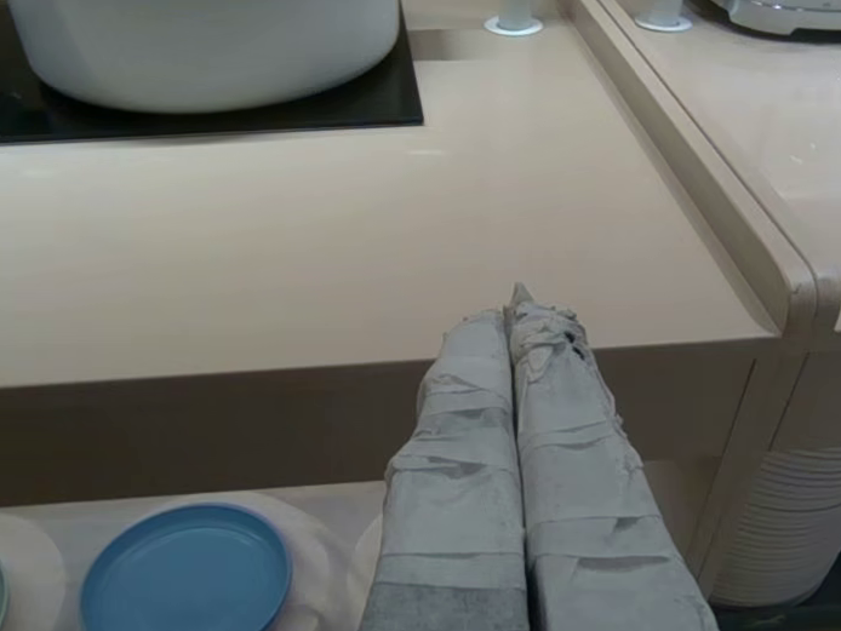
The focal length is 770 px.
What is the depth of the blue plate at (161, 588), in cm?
71.7
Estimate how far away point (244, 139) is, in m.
0.56
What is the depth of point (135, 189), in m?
0.50
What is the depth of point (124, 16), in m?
0.52
